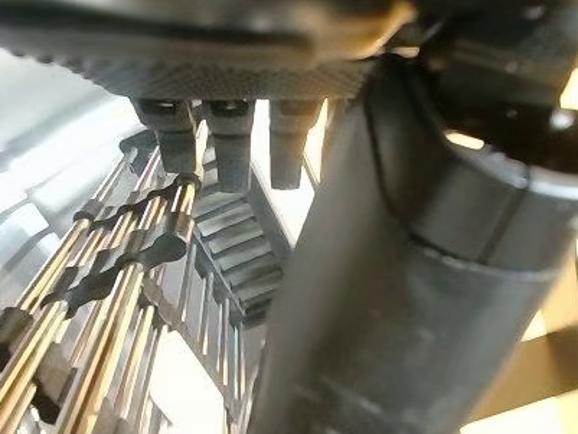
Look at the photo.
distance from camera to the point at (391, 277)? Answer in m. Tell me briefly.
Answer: Roughly 0.062 metres from the viewpoint.
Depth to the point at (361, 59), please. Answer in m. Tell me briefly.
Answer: 0.063 metres or so.
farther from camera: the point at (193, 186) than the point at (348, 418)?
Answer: yes
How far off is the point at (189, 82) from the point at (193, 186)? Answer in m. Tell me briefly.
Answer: 0.159 metres or so.
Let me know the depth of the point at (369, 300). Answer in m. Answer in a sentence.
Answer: I'd estimate 0.065 metres.
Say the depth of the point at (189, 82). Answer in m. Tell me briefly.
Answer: Somewhere near 0.070 metres.
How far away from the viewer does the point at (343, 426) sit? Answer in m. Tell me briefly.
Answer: 0.079 metres, roughly.
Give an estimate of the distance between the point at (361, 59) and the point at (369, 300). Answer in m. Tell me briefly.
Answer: Around 0.035 metres.
